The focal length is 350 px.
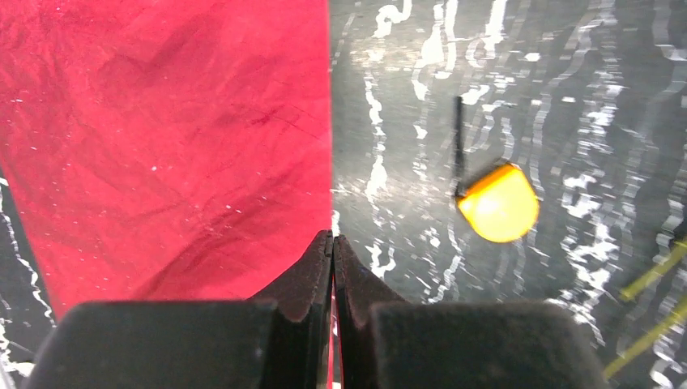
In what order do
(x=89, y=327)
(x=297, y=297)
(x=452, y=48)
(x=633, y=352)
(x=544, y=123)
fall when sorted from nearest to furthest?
(x=89, y=327), (x=297, y=297), (x=452, y=48), (x=544, y=123), (x=633, y=352)

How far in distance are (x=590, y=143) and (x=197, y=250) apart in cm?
36.1

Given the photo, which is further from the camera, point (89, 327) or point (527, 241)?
point (527, 241)

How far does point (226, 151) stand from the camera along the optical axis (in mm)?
291

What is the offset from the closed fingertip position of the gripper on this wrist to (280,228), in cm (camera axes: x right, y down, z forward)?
(-4.9, 0.9, 16.7)

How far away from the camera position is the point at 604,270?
343mm

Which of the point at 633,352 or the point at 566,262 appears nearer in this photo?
the point at 566,262

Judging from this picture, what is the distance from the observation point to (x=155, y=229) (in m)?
0.32

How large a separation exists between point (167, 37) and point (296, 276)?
0.25 m

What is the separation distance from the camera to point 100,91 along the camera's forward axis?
0.27 m

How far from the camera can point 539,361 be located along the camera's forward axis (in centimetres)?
3.0

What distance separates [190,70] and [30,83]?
126 millimetres

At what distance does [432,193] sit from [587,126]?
0.14 metres

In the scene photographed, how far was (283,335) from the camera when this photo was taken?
0.04 meters

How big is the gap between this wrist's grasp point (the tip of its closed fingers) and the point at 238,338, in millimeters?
116

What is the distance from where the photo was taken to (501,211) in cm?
29.6

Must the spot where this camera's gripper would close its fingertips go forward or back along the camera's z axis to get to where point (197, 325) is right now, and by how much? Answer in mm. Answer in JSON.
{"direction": "back", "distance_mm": 117}

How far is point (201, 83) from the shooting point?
272 mm

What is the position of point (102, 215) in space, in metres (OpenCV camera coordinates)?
(-0.209, 0.015, 0.308)

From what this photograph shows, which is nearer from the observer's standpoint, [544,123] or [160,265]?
[544,123]

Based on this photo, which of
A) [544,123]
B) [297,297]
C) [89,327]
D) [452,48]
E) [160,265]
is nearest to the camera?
[89,327]

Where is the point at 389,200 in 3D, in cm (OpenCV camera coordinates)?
(4.6, 0.2, 31.1)

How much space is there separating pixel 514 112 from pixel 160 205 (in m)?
0.31

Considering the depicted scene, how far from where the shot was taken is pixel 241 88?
0.900ft

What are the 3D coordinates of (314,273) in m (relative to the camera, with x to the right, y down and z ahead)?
(-0.006, 0.021, 0.098)

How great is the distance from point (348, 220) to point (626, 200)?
257 millimetres

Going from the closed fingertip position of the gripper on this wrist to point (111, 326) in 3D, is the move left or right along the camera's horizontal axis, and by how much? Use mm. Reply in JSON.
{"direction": "left", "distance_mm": 19}
